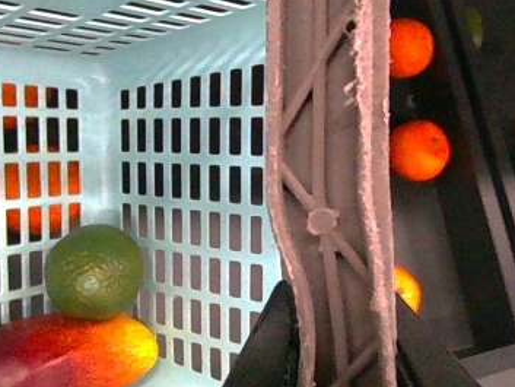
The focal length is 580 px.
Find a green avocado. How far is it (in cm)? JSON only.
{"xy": [92, 270], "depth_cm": 32.6}
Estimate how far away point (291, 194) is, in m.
0.079
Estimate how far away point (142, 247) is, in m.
0.377
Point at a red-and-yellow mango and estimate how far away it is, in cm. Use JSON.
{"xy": [45, 368], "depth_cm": 30.2}
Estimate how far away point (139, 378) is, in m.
0.351
